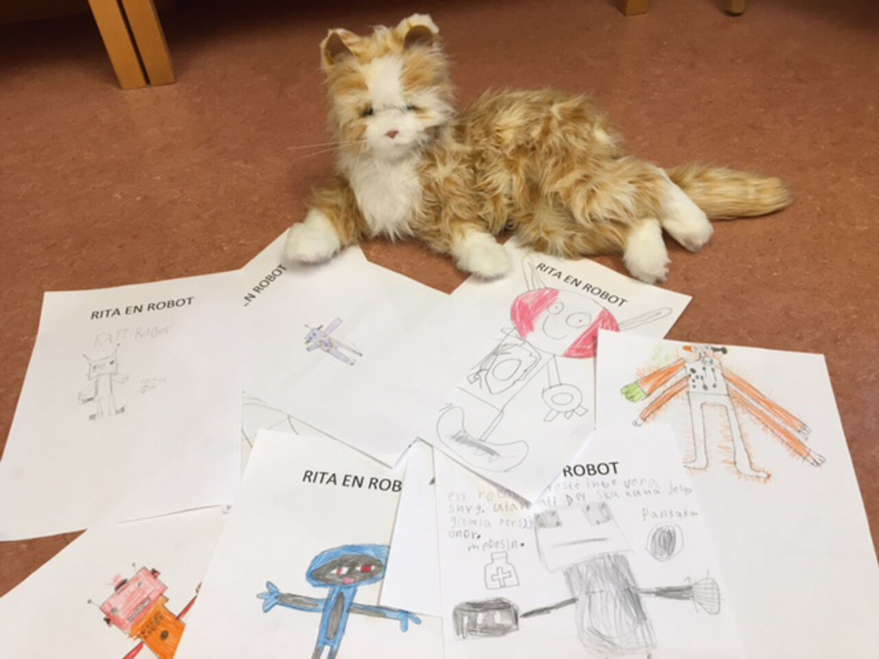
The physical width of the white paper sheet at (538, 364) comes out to 23.0 cm.
